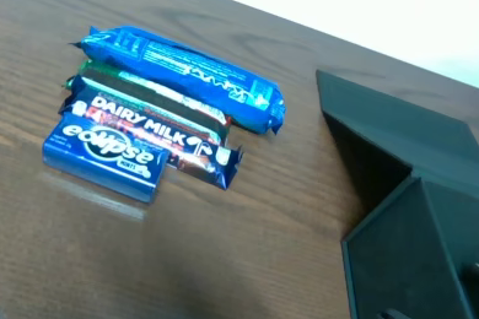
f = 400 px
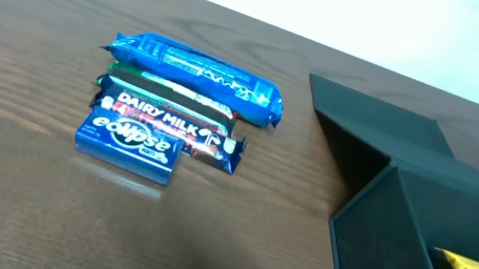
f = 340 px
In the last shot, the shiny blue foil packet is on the left.
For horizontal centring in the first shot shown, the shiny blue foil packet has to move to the right.
